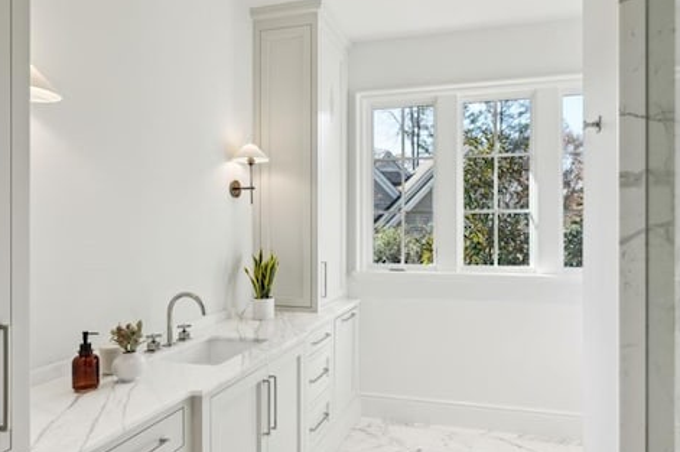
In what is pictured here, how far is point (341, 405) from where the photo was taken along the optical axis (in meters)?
2.94

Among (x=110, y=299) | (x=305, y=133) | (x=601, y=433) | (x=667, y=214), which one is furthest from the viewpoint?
(x=305, y=133)

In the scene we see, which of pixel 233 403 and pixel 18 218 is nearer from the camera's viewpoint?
pixel 18 218

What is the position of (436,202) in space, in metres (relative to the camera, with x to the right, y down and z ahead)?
(0.69, -0.16, 3.27)

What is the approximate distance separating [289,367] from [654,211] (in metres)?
1.59

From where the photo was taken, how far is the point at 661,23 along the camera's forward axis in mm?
1244

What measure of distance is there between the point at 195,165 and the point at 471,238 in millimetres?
1876

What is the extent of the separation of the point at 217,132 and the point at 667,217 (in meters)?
2.16

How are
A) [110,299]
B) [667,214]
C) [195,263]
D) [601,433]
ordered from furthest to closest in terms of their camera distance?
[195,263] > [110,299] > [601,433] > [667,214]

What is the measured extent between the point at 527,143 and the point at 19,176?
2870 millimetres

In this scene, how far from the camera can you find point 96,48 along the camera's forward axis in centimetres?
183

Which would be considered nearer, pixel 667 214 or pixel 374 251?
pixel 667 214

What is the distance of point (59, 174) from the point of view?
1.67 meters

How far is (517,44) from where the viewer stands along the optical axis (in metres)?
3.01

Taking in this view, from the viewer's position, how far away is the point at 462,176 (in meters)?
3.24

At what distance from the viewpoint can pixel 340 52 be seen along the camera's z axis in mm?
3217

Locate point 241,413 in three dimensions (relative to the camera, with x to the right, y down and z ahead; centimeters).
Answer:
(-36, 69, 175)

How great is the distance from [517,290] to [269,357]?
71.2 inches

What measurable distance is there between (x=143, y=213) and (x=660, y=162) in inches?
76.0

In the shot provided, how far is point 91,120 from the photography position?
1.81 m

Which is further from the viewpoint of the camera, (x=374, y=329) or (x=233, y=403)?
(x=374, y=329)

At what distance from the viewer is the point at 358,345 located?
11.0ft

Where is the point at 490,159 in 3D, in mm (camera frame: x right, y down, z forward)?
(1050, -462, 3180)
